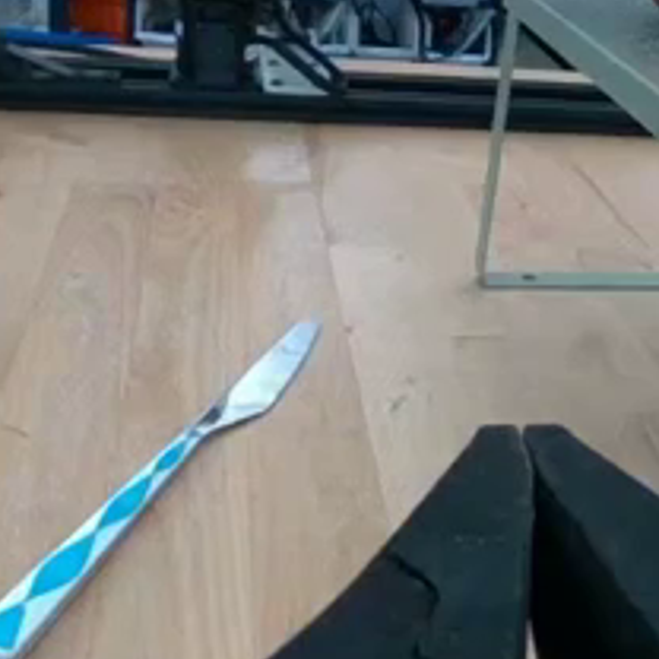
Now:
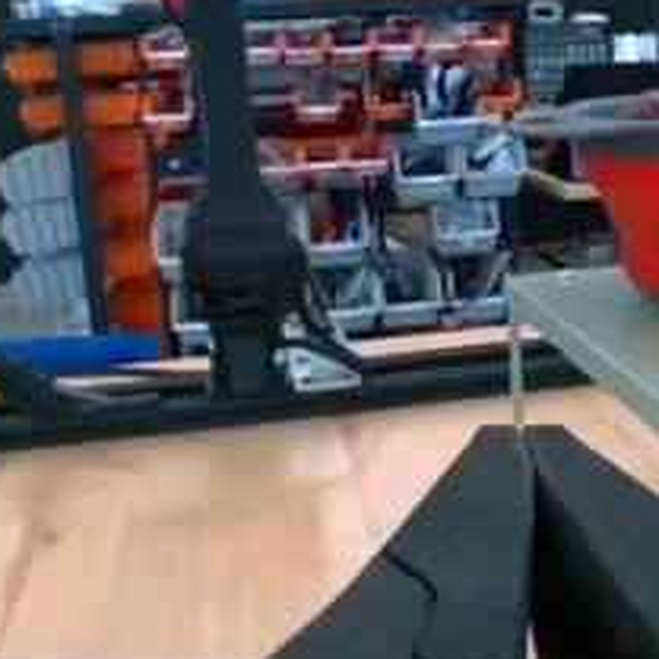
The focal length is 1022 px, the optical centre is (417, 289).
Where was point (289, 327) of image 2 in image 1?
[263, 28]
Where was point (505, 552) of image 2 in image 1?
on the gripper
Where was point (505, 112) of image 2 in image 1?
out of view
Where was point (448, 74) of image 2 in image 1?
out of view
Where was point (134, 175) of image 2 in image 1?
out of view
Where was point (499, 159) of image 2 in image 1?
out of view
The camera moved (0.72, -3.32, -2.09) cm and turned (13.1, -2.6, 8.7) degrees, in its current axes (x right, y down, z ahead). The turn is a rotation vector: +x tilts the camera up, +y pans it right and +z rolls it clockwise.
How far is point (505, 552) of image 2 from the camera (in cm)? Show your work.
Same point in image 1: it moves with the camera, so can't triangulate
Estimated depth: about 7.4 cm
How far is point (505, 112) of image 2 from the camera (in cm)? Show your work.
Same point in image 1: out of view, so can't triangulate
Estimated depth: about 256.6 cm
